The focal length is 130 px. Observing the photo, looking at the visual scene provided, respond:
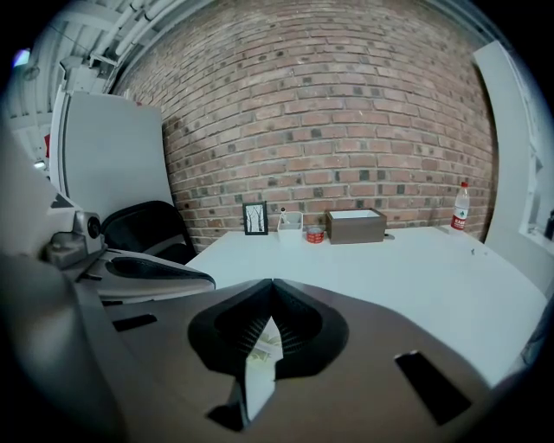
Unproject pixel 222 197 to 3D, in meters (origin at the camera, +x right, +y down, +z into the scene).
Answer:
(-0.264, -0.097, 0.611)

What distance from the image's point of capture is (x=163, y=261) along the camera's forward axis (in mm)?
92

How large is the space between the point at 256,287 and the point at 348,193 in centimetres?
51.9

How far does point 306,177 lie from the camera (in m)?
0.499

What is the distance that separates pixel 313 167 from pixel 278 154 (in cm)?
15.0

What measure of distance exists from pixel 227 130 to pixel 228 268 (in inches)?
22.17

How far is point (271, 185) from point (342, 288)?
44.5 cm

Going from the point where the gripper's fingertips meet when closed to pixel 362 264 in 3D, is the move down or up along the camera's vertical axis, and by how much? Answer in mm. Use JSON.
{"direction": "down", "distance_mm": 78}

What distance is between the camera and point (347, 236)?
1.350 ft

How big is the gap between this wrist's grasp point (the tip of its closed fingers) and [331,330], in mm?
72

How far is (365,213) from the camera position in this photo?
0.470m

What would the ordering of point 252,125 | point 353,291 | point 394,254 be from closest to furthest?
point 353,291, point 394,254, point 252,125

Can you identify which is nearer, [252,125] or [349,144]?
[349,144]

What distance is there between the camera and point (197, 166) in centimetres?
58.3

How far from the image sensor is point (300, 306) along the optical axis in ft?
0.222

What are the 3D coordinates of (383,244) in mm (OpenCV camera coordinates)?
(375, 94, 374)

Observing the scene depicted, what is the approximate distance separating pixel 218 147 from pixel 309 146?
401 mm

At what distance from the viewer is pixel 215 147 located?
1.749ft

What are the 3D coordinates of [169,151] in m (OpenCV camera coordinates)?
(-0.623, -0.384, 0.590)

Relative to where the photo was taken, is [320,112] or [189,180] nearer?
[320,112]

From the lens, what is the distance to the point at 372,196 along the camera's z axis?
46.1 cm

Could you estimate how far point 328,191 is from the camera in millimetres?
497

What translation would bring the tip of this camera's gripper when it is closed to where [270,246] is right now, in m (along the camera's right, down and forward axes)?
(-0.013, 0.054, 0.374)

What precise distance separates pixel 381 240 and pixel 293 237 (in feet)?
1.043

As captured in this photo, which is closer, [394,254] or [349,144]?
[394,254]

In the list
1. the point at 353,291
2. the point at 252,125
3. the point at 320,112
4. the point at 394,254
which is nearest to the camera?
the point at 353,291

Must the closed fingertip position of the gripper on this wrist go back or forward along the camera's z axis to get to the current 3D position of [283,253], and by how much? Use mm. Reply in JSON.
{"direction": "forward", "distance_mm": 322}
